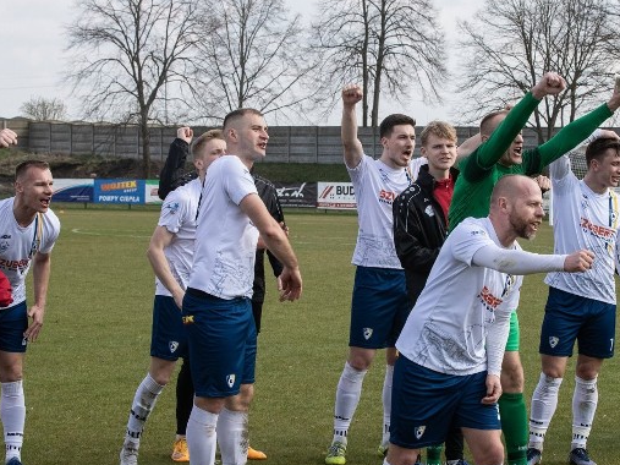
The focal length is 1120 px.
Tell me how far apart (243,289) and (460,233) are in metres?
1.54

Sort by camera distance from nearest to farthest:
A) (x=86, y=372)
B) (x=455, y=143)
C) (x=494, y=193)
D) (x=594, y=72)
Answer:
(x=494, y=193)
(x=455, y=143)
(x=86, y=372)
(x=594, y=72)

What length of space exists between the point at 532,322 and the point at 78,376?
6.67m

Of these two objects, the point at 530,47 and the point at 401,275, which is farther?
the point at 530,47

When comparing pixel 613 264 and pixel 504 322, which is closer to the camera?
pixel 504 322

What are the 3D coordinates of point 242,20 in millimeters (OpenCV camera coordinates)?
(-4092, -12948, 68563)

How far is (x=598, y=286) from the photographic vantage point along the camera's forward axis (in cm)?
762

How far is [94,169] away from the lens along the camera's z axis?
237 ft

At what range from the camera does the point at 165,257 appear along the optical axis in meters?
7.68

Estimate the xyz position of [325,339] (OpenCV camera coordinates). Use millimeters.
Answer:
(193, 1289, 13511)

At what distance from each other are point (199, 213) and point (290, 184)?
51.4m

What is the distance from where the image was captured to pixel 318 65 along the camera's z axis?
6150cm

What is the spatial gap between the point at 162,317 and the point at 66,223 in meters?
33.3

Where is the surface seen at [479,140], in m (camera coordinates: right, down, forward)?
(1.12, -0.61, 7.30)

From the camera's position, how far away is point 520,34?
188 ft

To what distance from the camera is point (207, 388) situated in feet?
21.1

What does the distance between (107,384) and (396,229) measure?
4610mm

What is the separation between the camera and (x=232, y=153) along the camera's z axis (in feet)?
21.7

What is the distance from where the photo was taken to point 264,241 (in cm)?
629

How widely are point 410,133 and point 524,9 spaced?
52.5 metres

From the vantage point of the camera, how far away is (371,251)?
793 cm

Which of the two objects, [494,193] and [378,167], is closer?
[494,193]

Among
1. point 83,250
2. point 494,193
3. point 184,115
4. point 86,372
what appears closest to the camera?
point 494,193
